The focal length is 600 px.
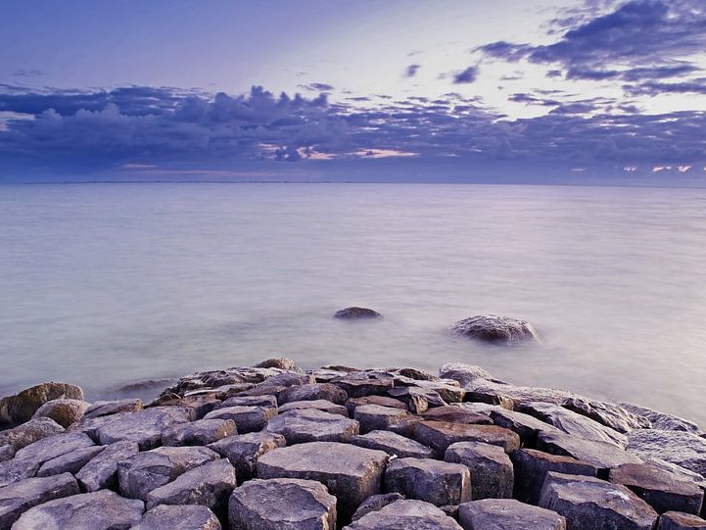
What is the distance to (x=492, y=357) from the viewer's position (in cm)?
743

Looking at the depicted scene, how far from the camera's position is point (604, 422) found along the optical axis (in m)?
4.16

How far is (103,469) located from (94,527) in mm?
507

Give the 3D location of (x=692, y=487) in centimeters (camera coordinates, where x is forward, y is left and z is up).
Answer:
(273, -154, -101)

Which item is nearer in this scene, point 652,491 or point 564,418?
point 652,491

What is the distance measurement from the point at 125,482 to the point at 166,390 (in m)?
2.71

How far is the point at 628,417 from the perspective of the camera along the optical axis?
4.61 m

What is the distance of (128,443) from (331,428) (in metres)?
1.07

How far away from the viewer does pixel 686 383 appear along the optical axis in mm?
6853

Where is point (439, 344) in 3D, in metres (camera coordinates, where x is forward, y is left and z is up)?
(8.19, -1.17, -1.08)

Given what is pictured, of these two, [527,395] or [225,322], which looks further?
[225,322]

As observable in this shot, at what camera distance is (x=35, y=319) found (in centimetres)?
971

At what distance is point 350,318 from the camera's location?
9367 mm

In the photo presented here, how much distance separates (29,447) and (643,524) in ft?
10.6

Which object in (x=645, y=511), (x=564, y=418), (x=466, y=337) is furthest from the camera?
(x=466, y=337)

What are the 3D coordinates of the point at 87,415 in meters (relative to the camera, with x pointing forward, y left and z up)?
(4.37, 1.92, -1.09)

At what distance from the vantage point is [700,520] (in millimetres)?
2465

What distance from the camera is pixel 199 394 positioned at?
4625mm

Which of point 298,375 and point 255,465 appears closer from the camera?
point 255,465

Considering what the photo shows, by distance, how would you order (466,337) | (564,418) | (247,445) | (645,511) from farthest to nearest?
(466,337)
(564,418)
(247,445)
(645,511)

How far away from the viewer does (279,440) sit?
3.13 metres

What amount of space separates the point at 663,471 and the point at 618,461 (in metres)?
0.20

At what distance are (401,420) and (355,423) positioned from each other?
0.27 m
